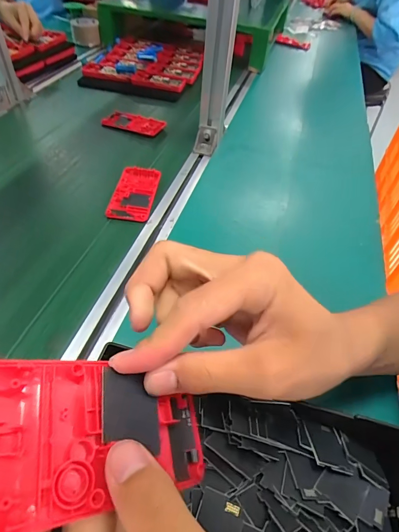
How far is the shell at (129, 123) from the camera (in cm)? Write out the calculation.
Edges: (106, 117), (162, 130)
Actual span ≈ 11.7 cm
Apparent span = √((162 - 106)² + (130 - 117)²) = 57 px
Focal length ≈ 330 px
Distance from the camera = focal length × actual span / apparent span = 330 × 11.7 / 57 = 67.7 cm
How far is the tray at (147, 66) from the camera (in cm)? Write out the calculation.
Edges: (84, 63), (196, 80)
Actual span ≈ 30.1 cm
Apparent span = √((196 - 84)² + (80 - 63)²) = 113 px
Distance from the camera = focal length × actual span / apparent span = 330 × 30.1 / 113 = 87.9 cm
